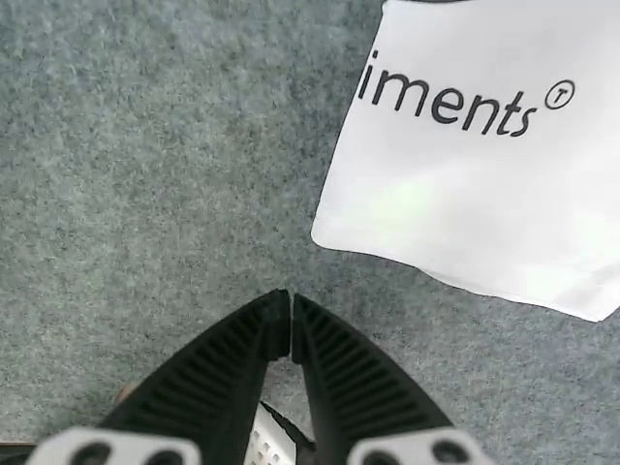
How far away from the viewer does pixel <420, 359> sit (m)? Digits only.
0.256
How much distance lies between pixel <367, 426> and the flat white shirt at <484, 194>, point to point (m)? Digits only.
0.125
what is distance of the flat white shirt at <484, 194> to the camera
I need it in m. Digits only.
0.180
